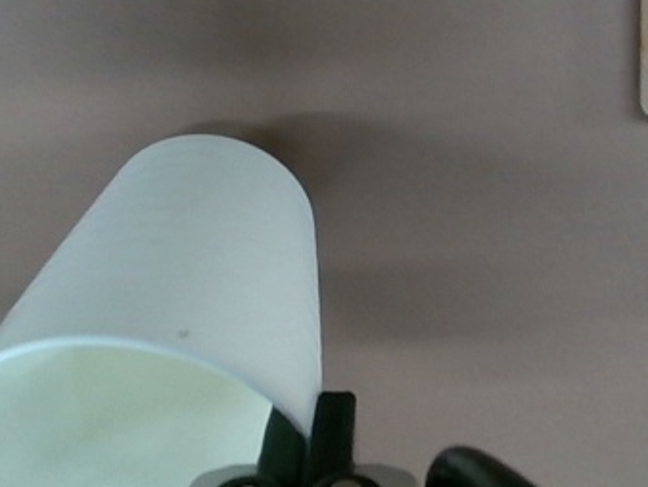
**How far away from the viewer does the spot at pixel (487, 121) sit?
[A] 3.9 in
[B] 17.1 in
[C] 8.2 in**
C

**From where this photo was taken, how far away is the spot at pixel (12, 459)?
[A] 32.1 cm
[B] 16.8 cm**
B

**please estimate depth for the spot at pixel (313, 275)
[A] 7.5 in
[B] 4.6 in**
A

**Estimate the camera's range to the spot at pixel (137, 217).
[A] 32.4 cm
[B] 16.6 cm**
B

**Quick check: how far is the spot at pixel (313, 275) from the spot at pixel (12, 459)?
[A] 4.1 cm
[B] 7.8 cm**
B

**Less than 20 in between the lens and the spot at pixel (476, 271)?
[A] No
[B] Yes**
B

